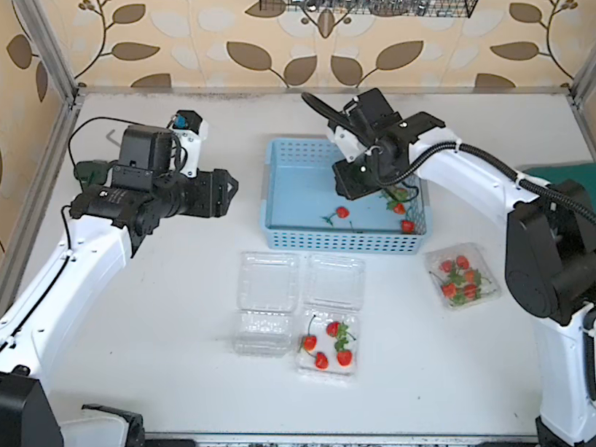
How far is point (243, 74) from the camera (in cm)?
124.1
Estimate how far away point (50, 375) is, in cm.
45.3
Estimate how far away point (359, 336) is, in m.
0.86
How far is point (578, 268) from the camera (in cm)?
56.2
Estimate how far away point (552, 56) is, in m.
1.20
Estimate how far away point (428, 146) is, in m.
0.67
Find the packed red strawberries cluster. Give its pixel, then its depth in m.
(463, 286), 0.925 m
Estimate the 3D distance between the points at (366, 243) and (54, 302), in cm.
57.5
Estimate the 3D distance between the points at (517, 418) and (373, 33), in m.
0.75
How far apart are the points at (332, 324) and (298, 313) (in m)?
0.06
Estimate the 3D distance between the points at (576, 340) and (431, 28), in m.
0.73
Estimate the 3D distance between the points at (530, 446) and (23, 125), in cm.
105.0
